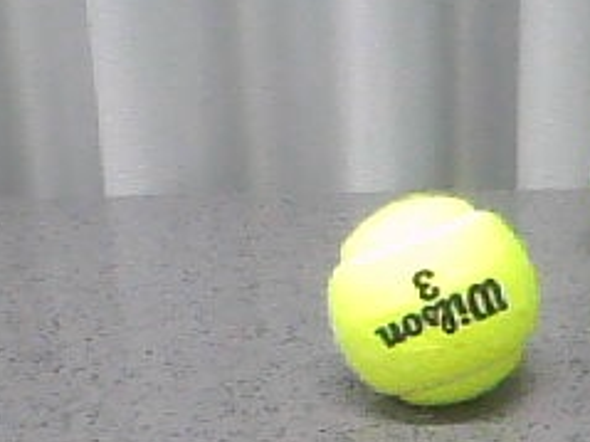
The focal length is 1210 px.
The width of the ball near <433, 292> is 6 cm.
